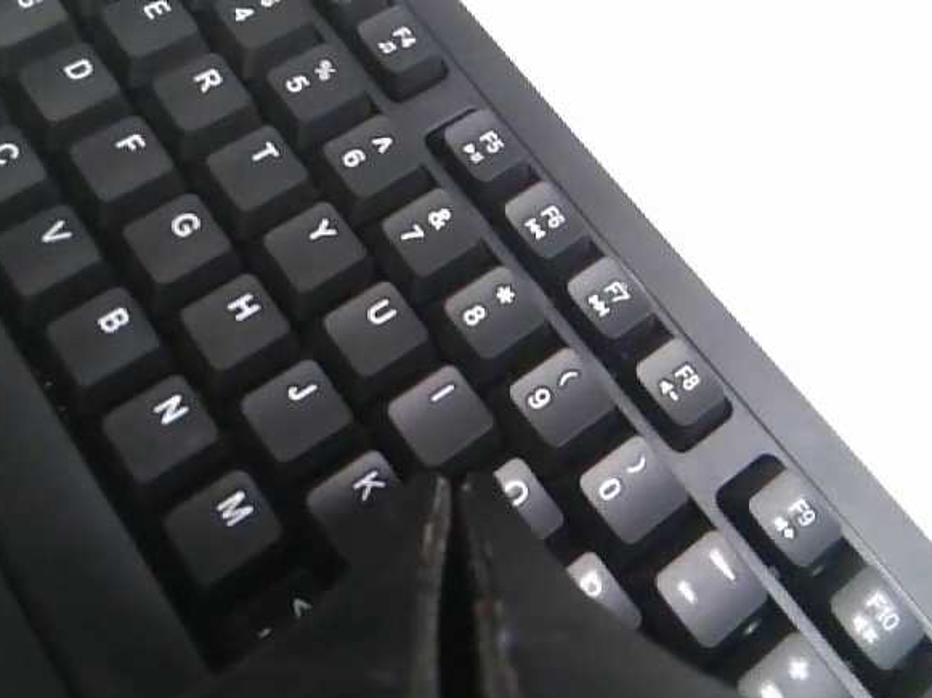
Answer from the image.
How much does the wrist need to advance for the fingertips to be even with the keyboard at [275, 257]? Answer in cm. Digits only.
3.7
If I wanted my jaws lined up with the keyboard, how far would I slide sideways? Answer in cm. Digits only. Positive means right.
-3.0
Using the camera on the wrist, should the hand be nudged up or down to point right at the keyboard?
up
